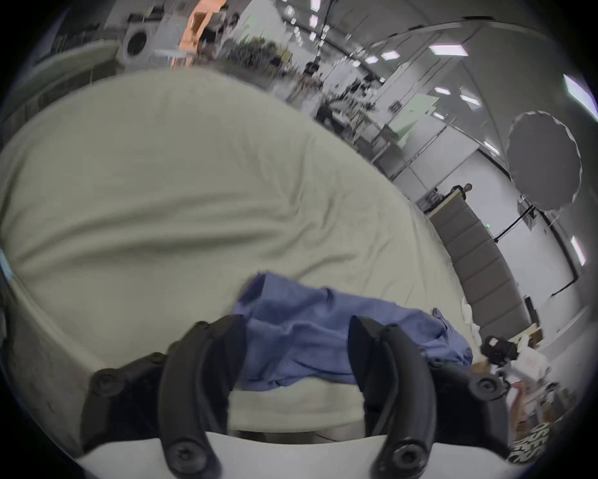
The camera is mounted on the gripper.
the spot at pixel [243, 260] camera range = 20.2 cm
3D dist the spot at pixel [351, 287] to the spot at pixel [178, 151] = 35.1 cm
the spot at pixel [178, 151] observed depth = 22.8 cm
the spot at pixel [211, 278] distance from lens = 16.9 cm
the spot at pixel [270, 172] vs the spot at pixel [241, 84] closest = The spot at pixel [270, 172]
